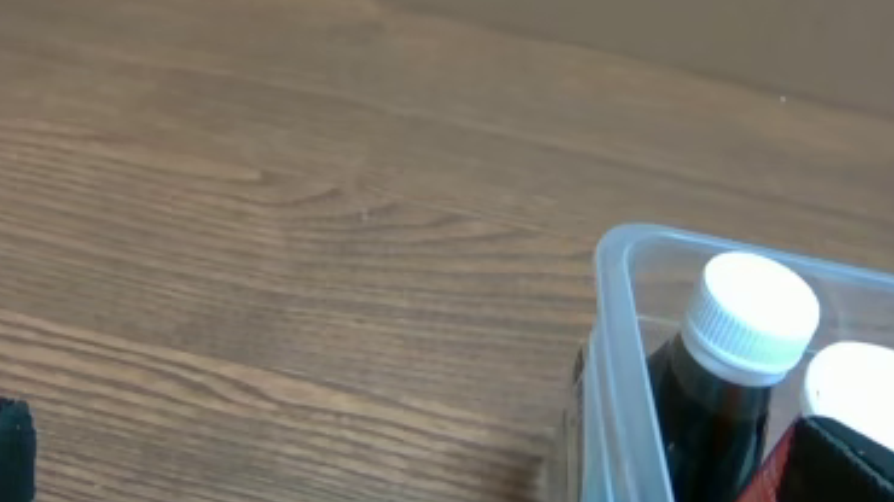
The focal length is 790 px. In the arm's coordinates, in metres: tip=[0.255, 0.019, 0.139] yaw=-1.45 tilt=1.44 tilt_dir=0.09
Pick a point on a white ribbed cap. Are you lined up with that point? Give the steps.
White ribbed cap: pixel (750, 324)
Where the gripper would land, going straight down: below the image
Offset right in the image ≈ 0.094 m
Offset up in the image ≈ 0.076 m
Image right, in the arm's axes = (cos(yaw), sin(yaw)) = (cos(-1.45), sin(-1.45)) = (0.121, -0.993)
Image up, in the arm's axes = (-sin(yaw), cos(yaw)) = (0.993, 0.121)
Move = offset right · image right + offset up · image up = 0.094 · (0.121, -0.993) + 0.076 · (0.993, 0.121) = (0.087, -0.084) m
Target = tip + move = (0.255, 0.019) + (0.087, -0.084) = (0.342, -0.065) m
Length of the move = √(0.087² + (-0.084)²) = 0.121 m
Lined up (within 0.02 m)? 0.121 ≥ 0.02, so no
